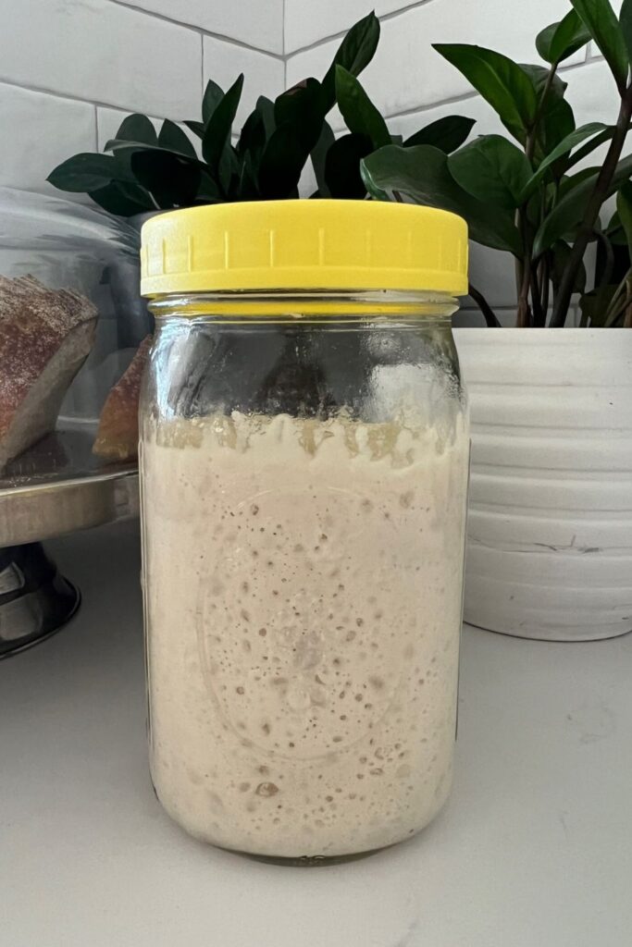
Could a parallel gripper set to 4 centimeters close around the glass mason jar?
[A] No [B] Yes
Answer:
[A]
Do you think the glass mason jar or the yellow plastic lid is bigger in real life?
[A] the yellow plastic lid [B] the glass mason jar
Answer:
[B]
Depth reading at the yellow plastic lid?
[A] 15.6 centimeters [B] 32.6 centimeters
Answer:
[B]
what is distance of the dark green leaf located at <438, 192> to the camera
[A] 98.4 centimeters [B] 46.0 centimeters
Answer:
[B]
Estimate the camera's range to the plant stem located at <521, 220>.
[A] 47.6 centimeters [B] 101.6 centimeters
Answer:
[A]
